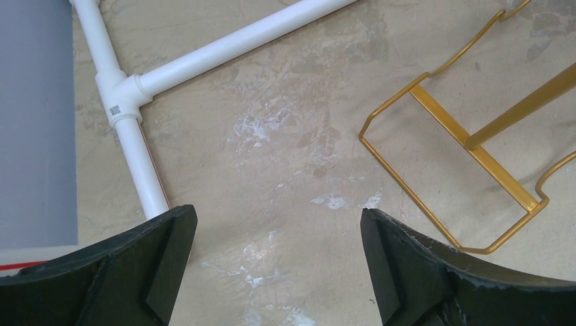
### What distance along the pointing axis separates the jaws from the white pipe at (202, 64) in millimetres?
227 mm

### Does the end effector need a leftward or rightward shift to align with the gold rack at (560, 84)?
right

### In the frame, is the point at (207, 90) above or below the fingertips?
above

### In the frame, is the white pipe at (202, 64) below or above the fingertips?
above

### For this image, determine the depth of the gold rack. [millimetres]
153 mm

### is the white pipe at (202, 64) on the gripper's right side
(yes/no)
no

